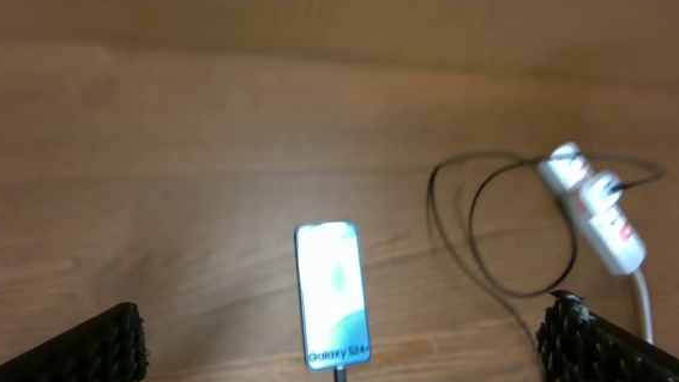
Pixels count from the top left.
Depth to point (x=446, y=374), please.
477 mm.
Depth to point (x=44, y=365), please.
60 mm.
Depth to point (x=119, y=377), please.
80 mm.
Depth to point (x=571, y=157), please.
596 mm.
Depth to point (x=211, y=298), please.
417 mm.
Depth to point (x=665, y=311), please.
611 mm.
